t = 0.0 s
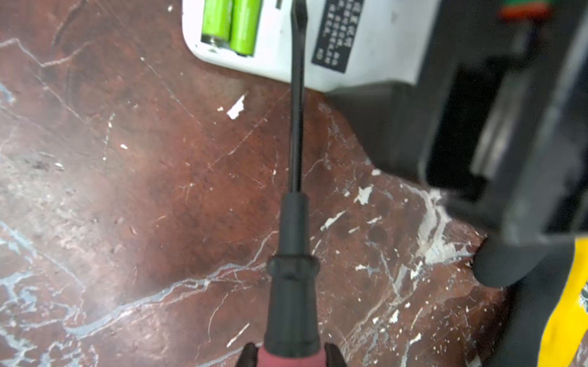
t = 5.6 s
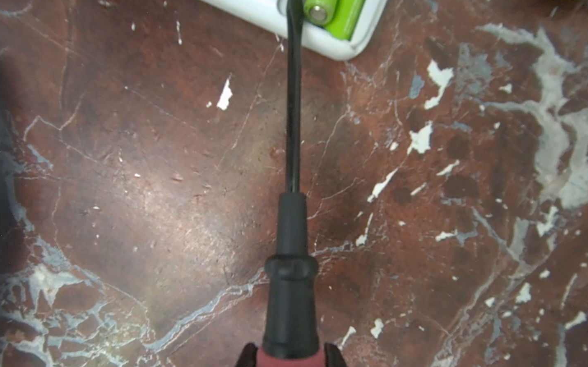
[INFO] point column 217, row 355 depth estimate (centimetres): 12.8
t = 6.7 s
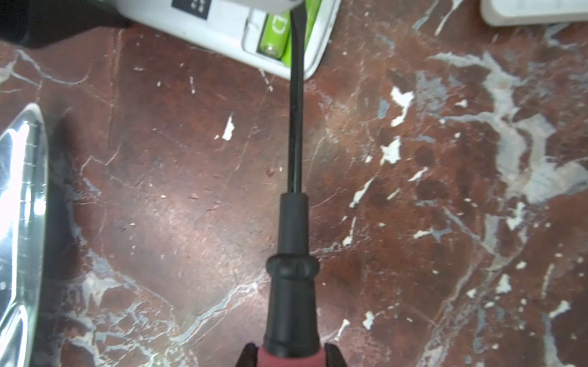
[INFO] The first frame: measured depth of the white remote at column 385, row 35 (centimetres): 12.9
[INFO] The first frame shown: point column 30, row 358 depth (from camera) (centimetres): 10.7
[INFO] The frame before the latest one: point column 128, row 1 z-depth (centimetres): 11.2
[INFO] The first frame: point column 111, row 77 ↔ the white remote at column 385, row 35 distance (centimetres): 11.6
